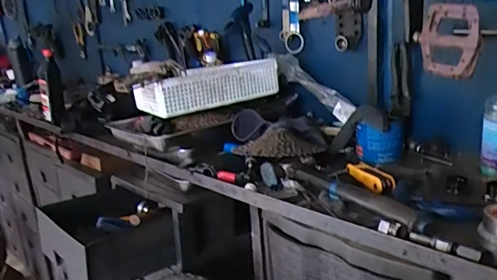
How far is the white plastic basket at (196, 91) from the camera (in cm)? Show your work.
Edges: (134, 102), (277, 71)
Real size ~ 35.5 cm
Size in pixels = sqrt((277 - 134)**2 + (102 - 71)**2) = 146 px
Focal length ~ 460 px
Depth = focal length * real size / size in pixels = 460 * 35.5 / 146 = 111.8 cm
